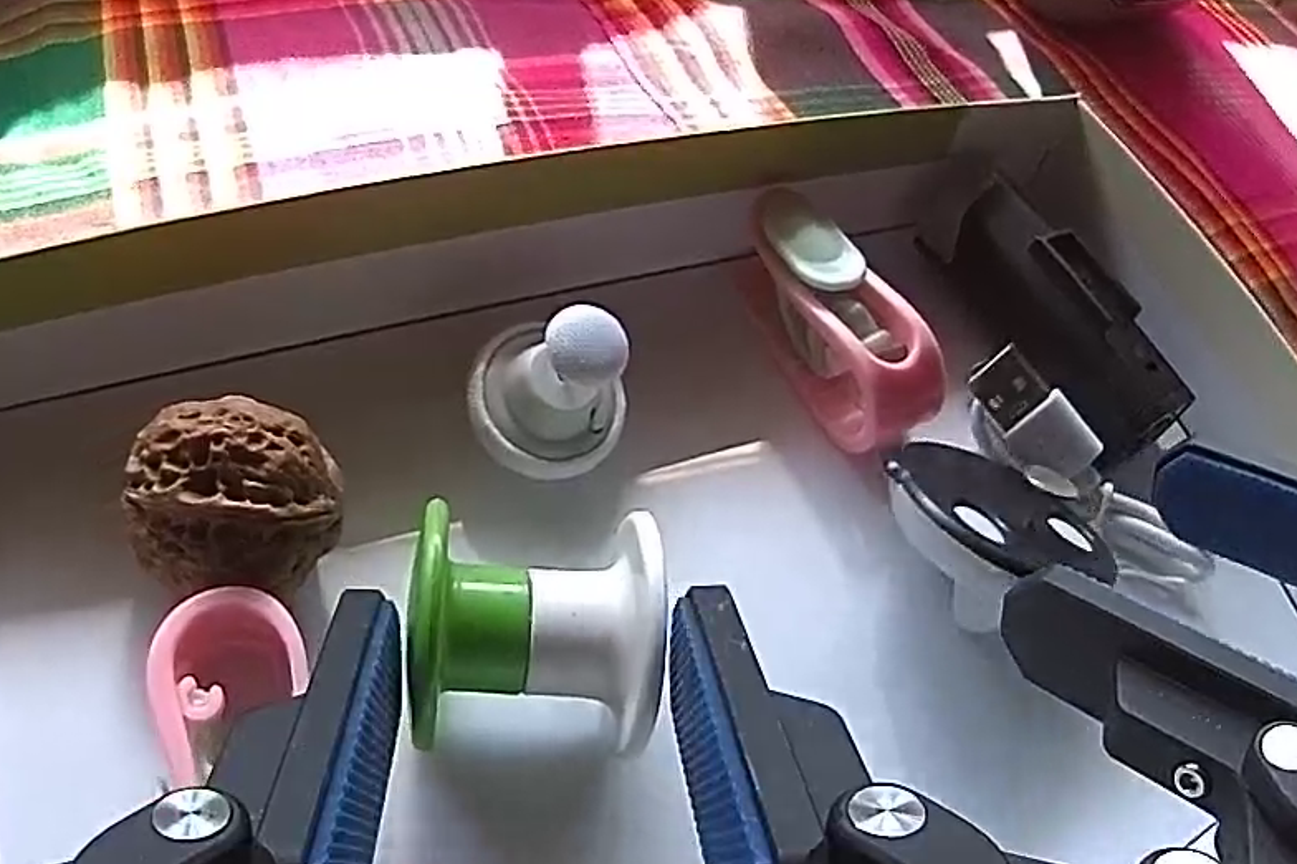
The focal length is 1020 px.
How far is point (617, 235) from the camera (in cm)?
18.6
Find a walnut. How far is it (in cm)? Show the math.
Pixel: (232, 492)
Edge pixels: (229, 583), (235, 396)
Span in the image = sqrt((235 - 229)^2 + (583 - 396)^2) = 187 px
Real span: about 2.6 cm
Depth = focal length * real span / span in the image = 1020 * 2.6 / 187 = 14.2 cm
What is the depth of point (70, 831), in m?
0.12
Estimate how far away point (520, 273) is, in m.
0.18
